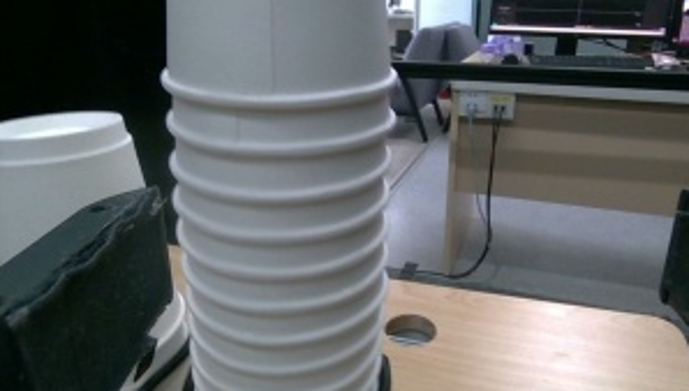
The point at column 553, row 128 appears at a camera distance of 1.501m.
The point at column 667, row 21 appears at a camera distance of 1.630m.
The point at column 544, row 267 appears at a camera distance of 1.896m.
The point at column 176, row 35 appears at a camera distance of 0.164m.
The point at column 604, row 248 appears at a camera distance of 2.012m.
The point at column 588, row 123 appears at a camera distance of 1.466m.
